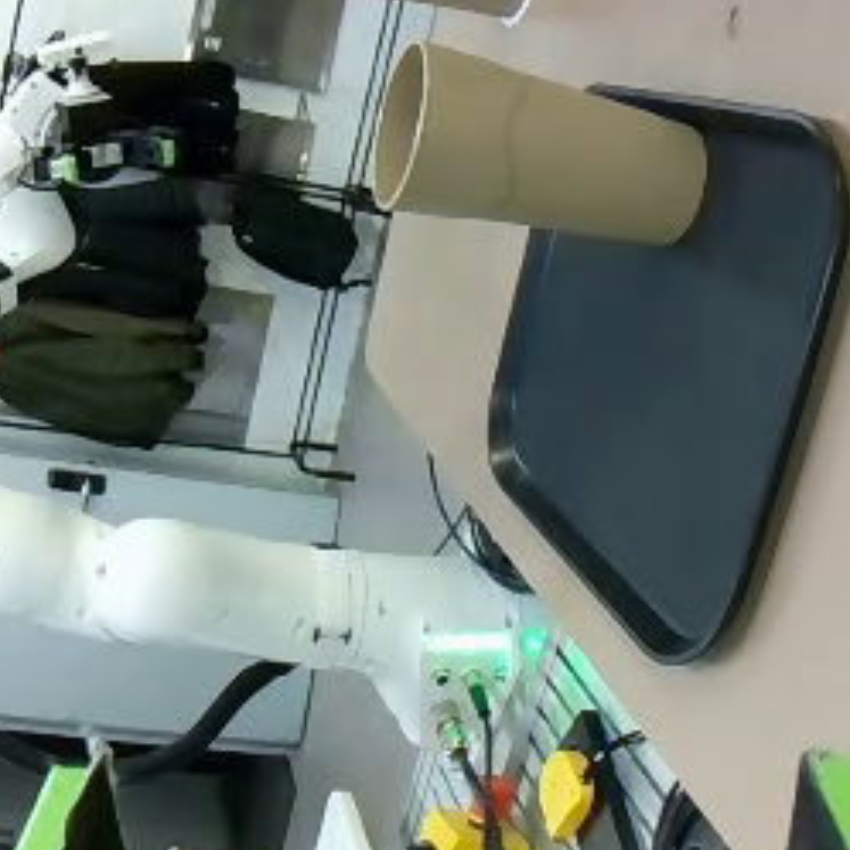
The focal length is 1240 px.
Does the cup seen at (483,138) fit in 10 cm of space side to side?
yes
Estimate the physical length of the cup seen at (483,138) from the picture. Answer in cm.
17.0 cm
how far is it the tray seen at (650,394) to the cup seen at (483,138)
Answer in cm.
16.9 cm
